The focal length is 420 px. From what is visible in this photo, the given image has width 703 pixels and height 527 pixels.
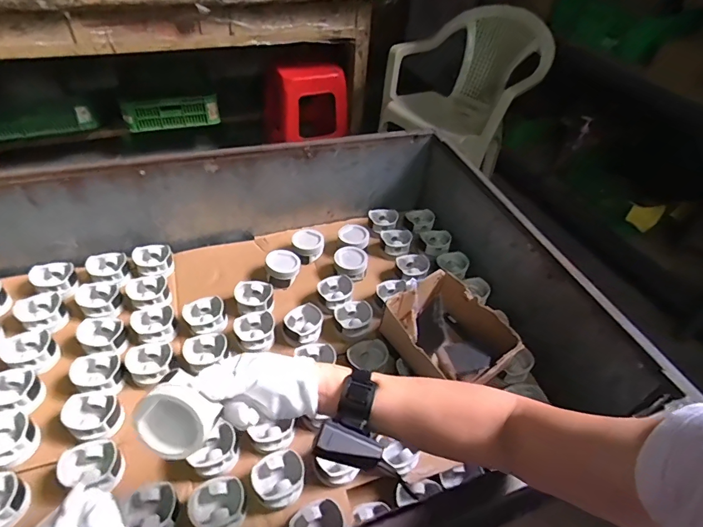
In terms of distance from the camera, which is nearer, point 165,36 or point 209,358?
point 209,358

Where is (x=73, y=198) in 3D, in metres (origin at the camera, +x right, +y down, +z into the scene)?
(-0.549, -0.129, 0.835)

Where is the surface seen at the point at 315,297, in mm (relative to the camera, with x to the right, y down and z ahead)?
(-78, 73, 903)

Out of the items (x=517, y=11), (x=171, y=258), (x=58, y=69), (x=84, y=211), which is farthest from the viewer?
(x=58, y=69)

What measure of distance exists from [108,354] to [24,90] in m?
1.607

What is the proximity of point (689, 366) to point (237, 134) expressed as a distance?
2.237m

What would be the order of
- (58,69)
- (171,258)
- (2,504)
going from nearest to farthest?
(2,504) < (171,258) < (58,69)

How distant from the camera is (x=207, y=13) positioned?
4.610 ft

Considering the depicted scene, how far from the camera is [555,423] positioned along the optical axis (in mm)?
353

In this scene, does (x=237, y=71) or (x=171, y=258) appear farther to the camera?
(x=237, y=71)

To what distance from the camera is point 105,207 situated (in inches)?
34.34

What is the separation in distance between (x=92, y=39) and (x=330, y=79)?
833 mm

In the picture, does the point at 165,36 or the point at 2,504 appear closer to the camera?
the point at 2,504

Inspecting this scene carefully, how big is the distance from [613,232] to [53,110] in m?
2.391

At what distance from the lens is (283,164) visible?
3.127ft

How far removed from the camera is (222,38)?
1.494 m

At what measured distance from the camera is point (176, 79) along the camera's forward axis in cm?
206.6

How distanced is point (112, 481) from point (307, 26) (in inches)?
61.04

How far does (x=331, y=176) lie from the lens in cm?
102.8

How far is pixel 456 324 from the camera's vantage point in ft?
2.686

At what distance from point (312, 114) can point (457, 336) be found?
4.291 ft

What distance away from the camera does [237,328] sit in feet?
2.684

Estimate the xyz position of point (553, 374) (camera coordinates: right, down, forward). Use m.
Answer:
(0.402, 0.220, 0.840)
